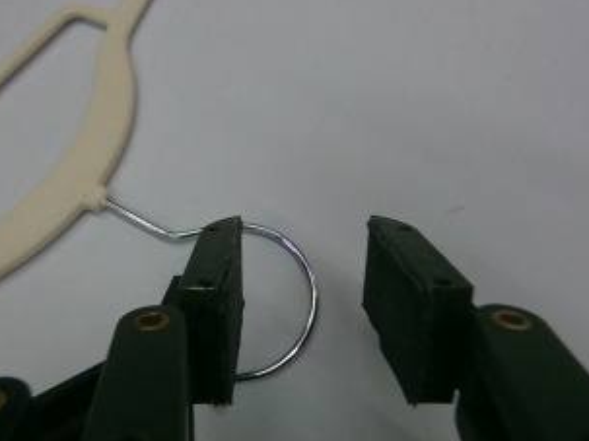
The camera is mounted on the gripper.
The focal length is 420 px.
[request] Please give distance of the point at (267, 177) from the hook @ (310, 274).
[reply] ~1.5 inches
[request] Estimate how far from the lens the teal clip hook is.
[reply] I can't spot any teal clip hook.
